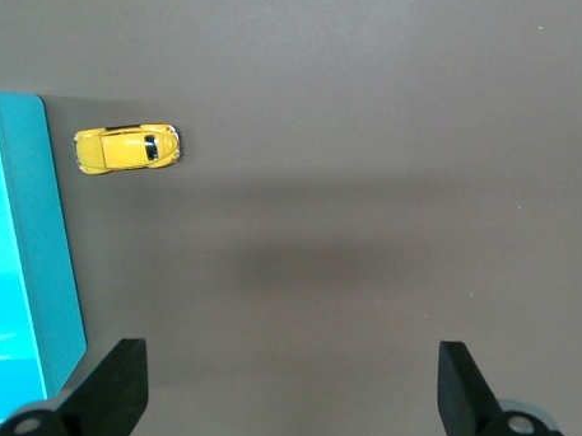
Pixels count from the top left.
(1) What left-right shift would put the TCP in line with the yellow car at pixel (x=145, y=145) in meters?
Solution: left: 0.174 m
(2) What's the image-vertical offset of the yellow car at pixel (x=145, y=145) from the gripper's line in the wrist camera in meters?
Solution: up: 0.050 m
(3) 0.17 m forward along the gripper axis — would that still leave it short of the yellow car at pixel (x=145, y=145)? (Y/N)
Solution: Y
